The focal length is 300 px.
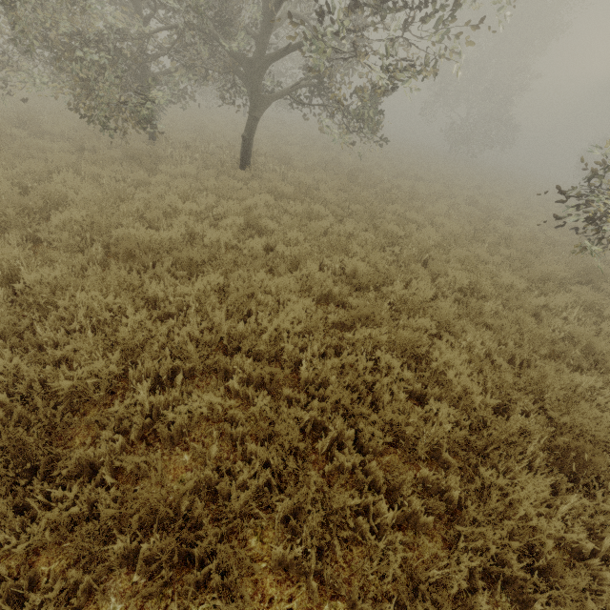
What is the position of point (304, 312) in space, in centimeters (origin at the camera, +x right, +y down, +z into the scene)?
(-1, 11, 487)

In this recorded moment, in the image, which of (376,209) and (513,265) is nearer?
(513,265)

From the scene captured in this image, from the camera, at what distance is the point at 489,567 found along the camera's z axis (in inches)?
104

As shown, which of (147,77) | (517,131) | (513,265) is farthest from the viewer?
(517,131)

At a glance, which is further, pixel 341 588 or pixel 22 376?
pixel 22 376

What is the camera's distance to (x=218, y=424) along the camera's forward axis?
11.5ft

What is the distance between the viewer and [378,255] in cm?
658

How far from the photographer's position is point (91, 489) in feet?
8.44

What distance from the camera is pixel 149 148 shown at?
36.2ft

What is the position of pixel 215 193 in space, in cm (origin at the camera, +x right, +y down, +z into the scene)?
(-264, -329, 905)

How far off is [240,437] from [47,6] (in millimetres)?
10162

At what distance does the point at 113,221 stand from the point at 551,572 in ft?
26.6

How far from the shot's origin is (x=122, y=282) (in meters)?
4.46

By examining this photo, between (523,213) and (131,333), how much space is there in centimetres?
1684

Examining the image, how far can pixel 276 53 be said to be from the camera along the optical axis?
909 cm

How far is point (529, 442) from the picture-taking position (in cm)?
391

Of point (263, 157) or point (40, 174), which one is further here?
point (263, 157)

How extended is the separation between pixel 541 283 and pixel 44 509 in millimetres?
10594

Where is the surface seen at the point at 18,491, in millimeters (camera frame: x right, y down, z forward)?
(-2252, 1465, 2398)

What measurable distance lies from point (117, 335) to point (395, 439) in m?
3.52

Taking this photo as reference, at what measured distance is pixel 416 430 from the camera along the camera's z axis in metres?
3.54

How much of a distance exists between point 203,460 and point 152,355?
56.3 inches

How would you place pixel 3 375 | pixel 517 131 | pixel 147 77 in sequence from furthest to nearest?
pixel 517 131
pixel 147 77
pixel 3 375
